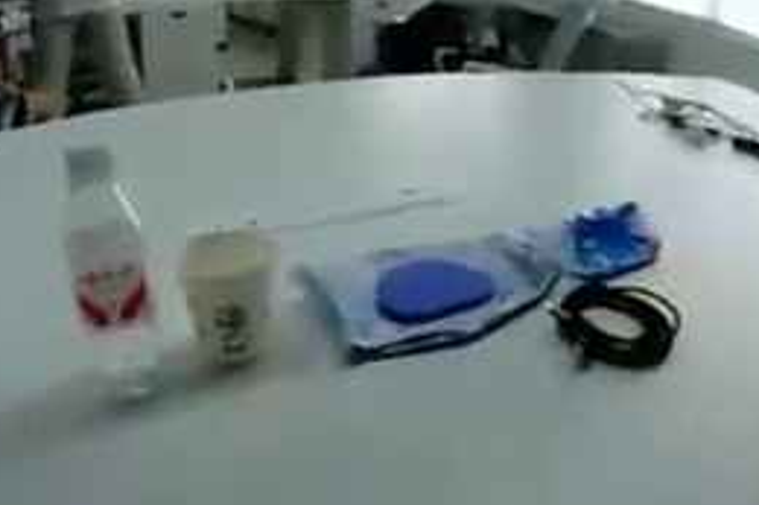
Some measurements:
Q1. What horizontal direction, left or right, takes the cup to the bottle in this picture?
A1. left

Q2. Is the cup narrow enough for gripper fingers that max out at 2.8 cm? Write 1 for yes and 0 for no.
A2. 0

